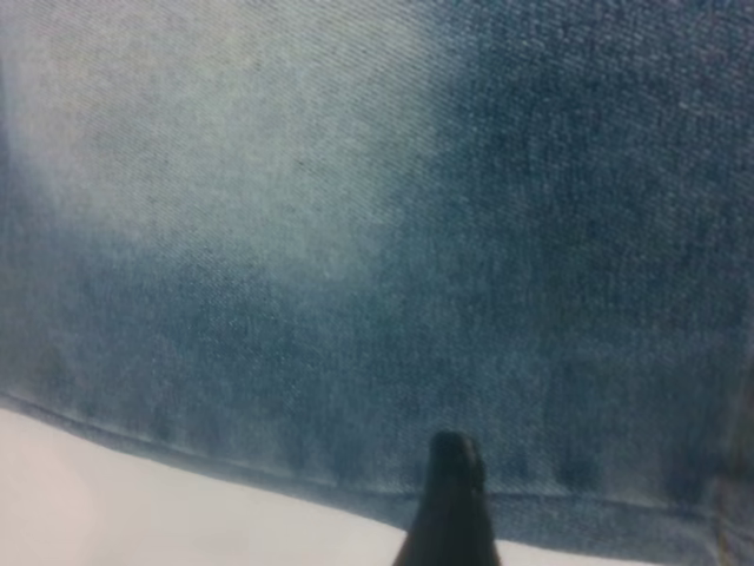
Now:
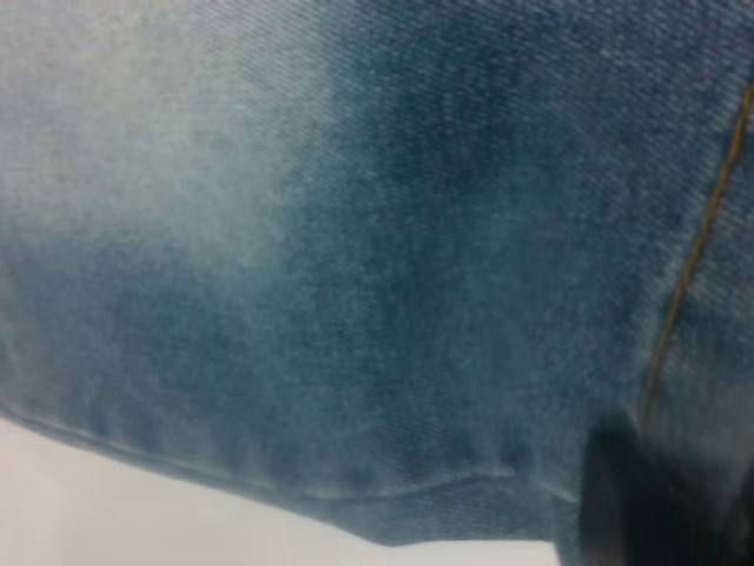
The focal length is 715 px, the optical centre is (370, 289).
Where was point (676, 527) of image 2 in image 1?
on the gripper
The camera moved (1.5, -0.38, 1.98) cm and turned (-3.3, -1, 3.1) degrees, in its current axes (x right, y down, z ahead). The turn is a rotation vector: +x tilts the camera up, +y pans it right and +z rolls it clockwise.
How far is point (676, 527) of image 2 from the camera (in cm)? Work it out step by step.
Match in image 1: it moves with the camera, so can't triangulate
Depth by eye ≈ 9.3 cm
